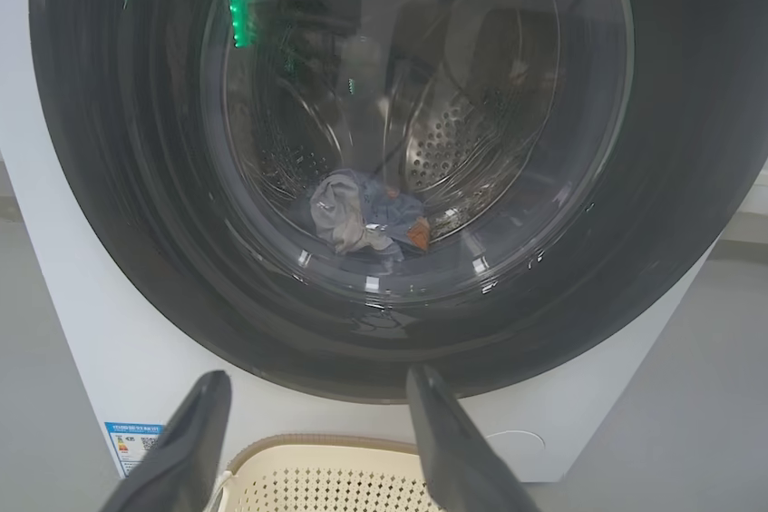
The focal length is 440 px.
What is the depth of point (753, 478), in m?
0.612
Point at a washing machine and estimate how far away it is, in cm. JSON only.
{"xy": [362, 181], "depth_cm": 41.3}
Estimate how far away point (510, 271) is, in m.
0.378
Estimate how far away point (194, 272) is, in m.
0.339
